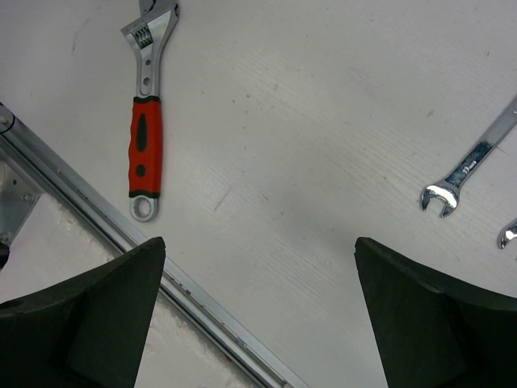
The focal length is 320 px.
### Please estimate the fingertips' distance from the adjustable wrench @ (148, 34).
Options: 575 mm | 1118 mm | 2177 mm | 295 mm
295 mm

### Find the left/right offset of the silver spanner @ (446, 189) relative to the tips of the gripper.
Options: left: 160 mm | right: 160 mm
right: 160 mm

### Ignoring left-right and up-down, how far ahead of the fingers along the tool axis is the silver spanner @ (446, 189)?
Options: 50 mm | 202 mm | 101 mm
101 mm

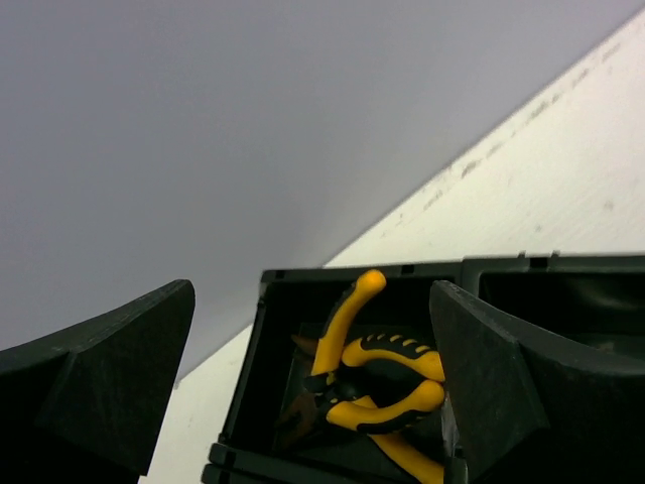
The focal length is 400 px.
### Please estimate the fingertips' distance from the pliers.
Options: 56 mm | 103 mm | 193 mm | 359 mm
103 mm

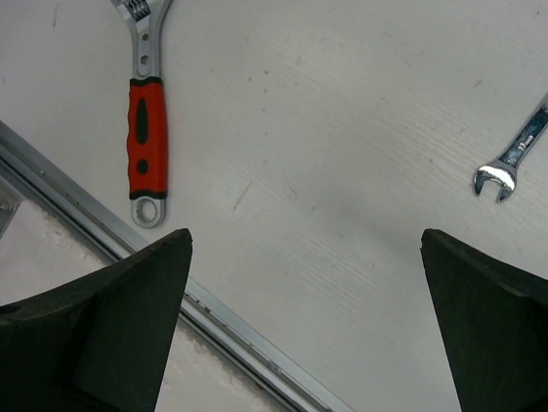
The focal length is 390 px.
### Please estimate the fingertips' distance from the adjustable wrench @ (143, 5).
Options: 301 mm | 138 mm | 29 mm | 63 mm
301 mm

